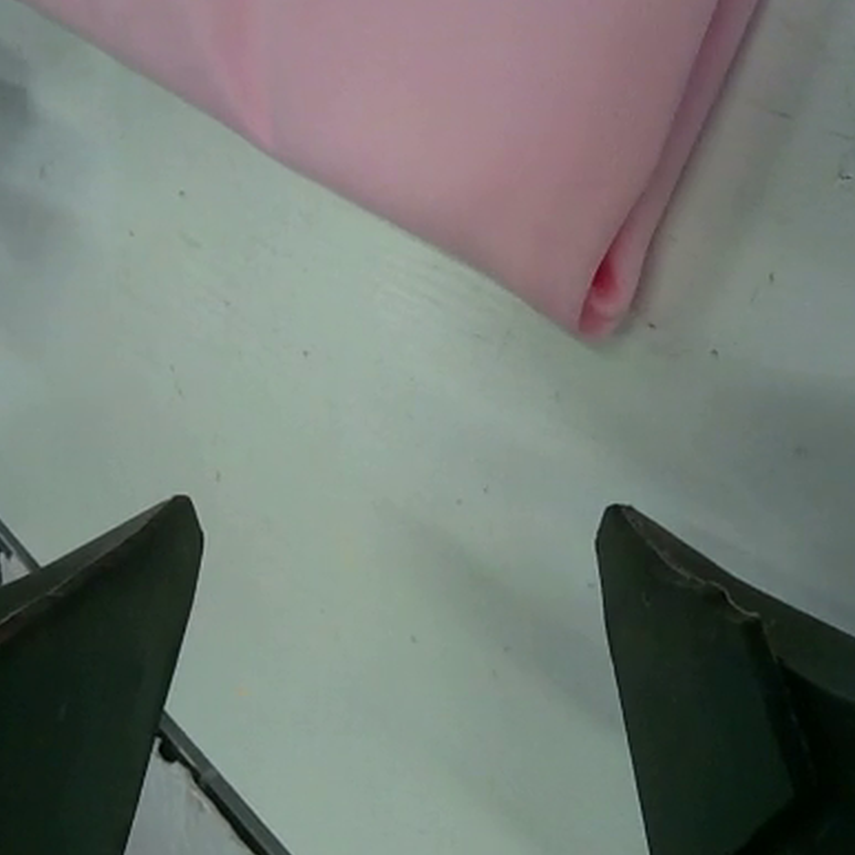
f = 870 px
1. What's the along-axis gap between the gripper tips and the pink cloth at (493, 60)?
7.5 centimetres
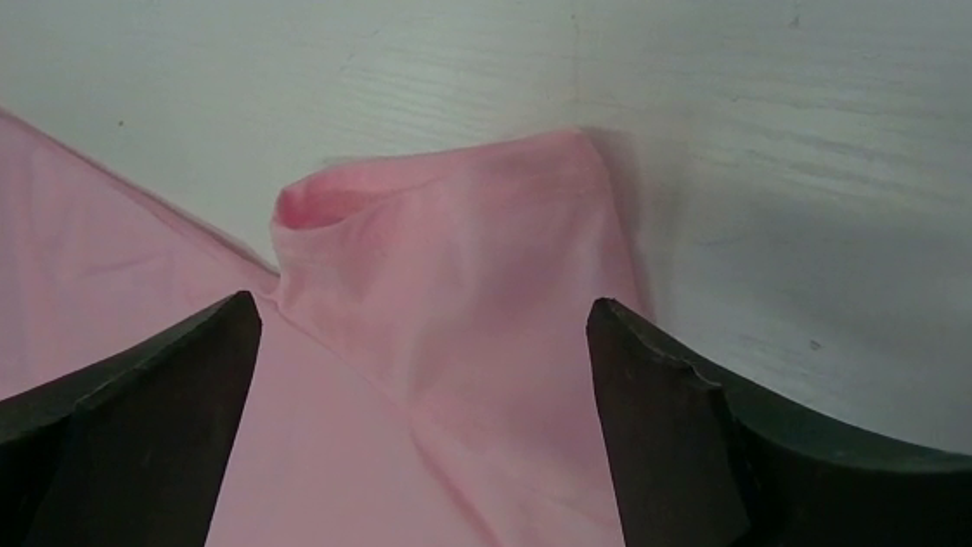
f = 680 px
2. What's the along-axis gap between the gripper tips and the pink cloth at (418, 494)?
0.9 centimetres
